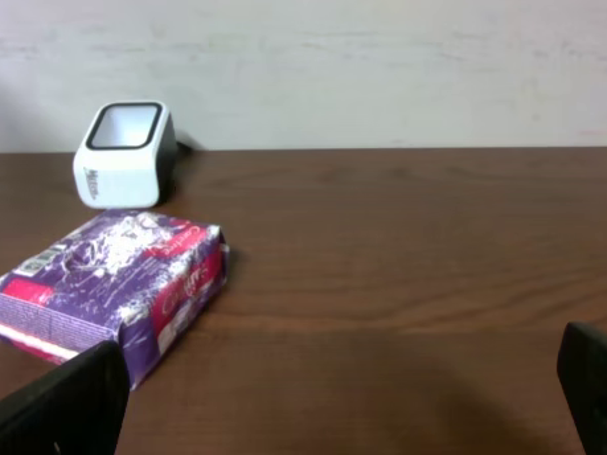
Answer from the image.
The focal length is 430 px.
Which side of the fingers is the box at 119,285 on, and how far over?
13.9 cm to the left
